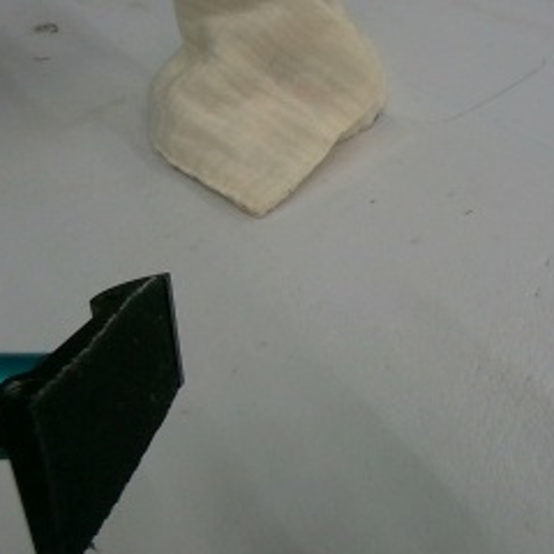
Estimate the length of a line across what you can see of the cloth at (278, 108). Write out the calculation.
Physical span ≈ 12.2 cm
Edge pixels: (151, 108), (384, 108)
Span in pixels = 384 - 151 = 233 px
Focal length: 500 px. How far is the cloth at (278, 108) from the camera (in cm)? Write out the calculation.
Depth = focal length * physical span / span in pixels = 500 * 12.2 / 233 = 26.2 cm
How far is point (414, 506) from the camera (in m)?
0.141
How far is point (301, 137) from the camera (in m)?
0.241
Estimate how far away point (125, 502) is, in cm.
14.2
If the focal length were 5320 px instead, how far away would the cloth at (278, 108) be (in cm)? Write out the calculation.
Depth = focal length * physical span / span in pixels = 5320 * 12.2 / 233 = 278.6 cm
